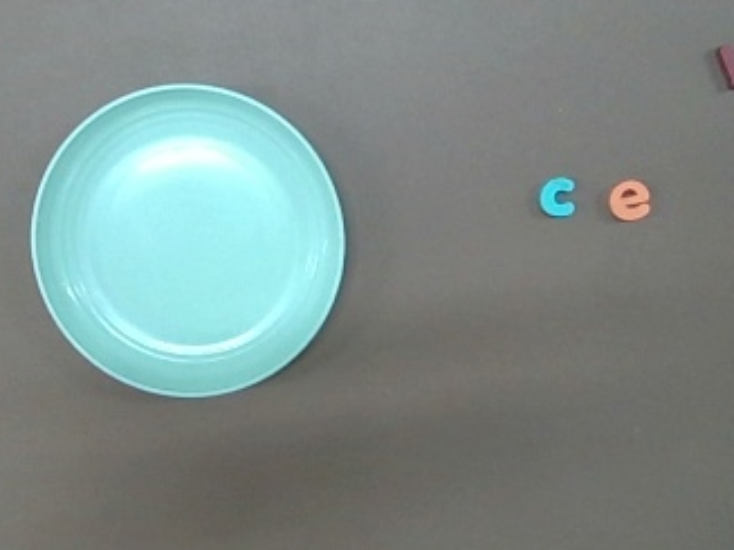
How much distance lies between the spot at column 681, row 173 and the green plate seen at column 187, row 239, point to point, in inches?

Close to 12.5 in.

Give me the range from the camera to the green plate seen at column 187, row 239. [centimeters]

55.2 cm from the camera.

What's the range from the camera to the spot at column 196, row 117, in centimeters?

It's 53.8 cm away.

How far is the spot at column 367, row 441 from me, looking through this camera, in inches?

It's roughly 23.2 in from the lens.

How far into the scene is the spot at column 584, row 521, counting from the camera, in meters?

I'd estimate 0.609 m.

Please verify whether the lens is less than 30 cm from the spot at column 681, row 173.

No.

